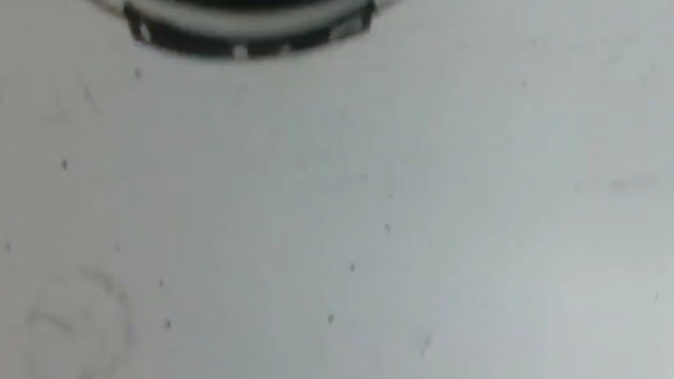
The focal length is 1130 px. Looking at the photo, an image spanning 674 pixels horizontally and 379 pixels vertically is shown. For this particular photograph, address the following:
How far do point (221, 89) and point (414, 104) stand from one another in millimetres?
39

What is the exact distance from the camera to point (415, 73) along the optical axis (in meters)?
0.237

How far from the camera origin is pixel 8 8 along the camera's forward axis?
9.24 inches

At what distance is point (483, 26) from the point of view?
0.239m

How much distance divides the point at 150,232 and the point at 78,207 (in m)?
0.015

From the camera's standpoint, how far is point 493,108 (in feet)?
0.779

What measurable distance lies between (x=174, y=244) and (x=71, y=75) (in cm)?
3.9

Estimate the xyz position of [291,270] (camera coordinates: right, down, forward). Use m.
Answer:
(-0.009, 0.016, 0.232)

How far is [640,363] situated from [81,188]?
120 millimetres

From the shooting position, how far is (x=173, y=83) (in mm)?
235

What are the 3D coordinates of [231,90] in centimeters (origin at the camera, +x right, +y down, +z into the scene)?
(-2.1, -2.0, 23.5)

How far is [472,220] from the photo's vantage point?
0.235 meters

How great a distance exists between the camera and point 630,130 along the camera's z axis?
0.784 feet

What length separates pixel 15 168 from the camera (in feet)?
0.760

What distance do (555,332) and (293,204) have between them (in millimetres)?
61

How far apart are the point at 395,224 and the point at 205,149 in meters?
0.041

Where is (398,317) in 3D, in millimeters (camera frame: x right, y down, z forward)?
(13, 26, 232)

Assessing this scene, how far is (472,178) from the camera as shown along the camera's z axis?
236mm
